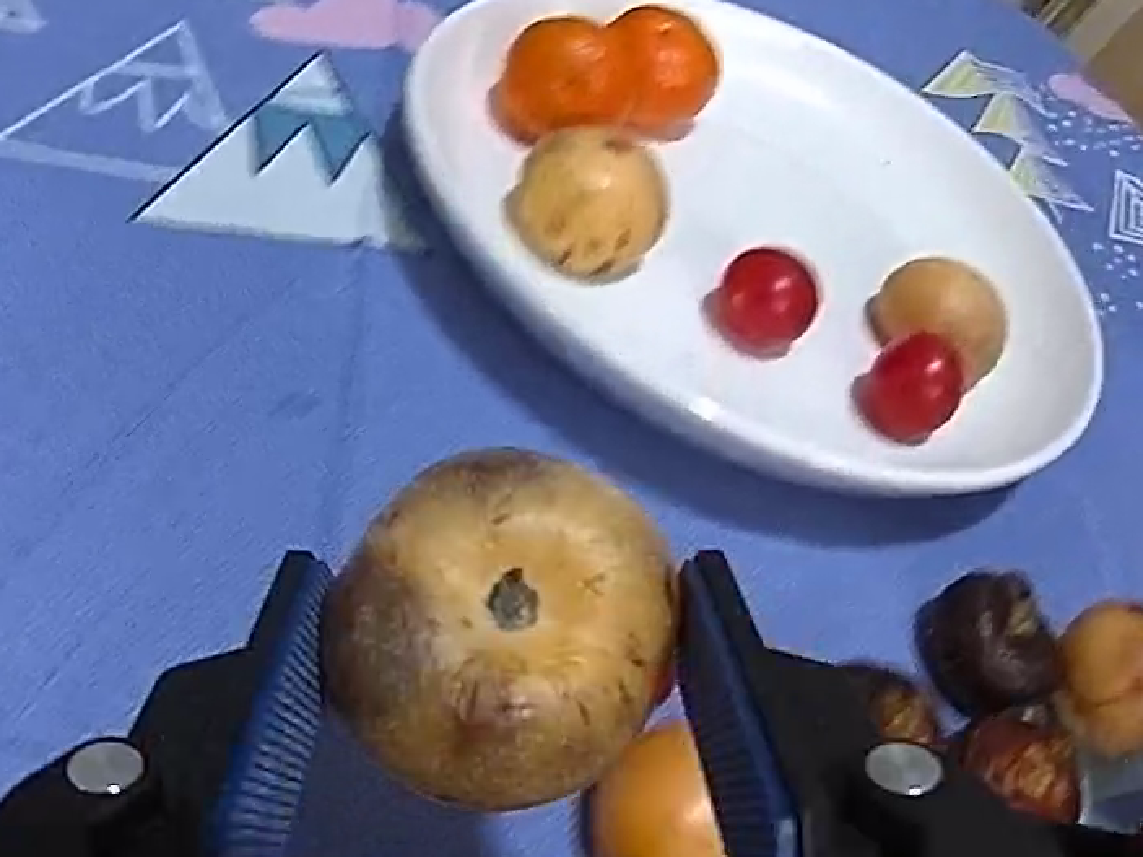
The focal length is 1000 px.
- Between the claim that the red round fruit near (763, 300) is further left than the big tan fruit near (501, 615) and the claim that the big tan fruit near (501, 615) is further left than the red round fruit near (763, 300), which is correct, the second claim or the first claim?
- The second claim
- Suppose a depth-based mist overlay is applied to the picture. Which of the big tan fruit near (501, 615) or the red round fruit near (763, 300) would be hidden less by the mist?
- The big tan fruit
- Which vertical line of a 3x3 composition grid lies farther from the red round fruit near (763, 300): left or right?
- Left
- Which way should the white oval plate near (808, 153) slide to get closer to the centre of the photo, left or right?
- Left
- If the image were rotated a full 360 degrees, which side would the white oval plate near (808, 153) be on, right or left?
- Right
